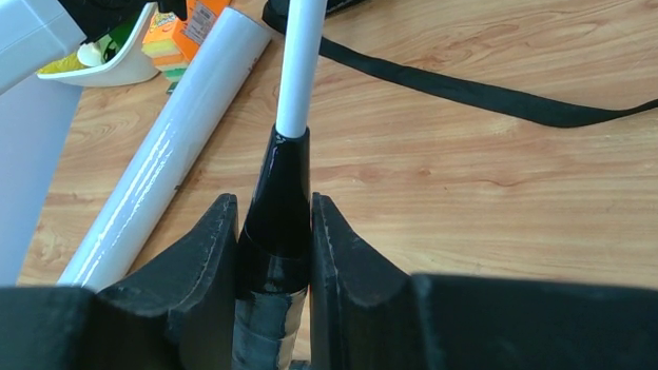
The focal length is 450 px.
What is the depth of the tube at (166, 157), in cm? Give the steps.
Real size ~ 6.2 cm
Edge pixels: (142, 143), (188, 171)
Size in pixels = sqrt((188 - 142)**2 + (171 - 143)**2) = 54 px
Distance from the camera = focal length * real size / size in pixels = 450 * 6.2 / 54 = 51.7 cm
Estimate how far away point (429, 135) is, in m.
0.36
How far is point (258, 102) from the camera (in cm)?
51.6
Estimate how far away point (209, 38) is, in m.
0.51
